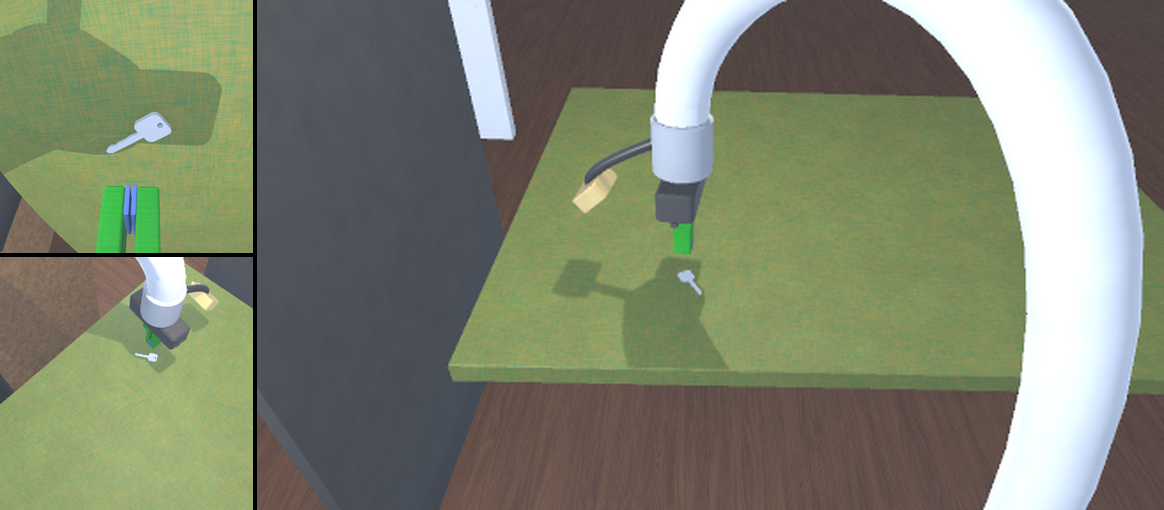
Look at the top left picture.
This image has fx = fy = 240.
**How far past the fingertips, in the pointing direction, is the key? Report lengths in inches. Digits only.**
2.1

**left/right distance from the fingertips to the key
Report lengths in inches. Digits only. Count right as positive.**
+0.2

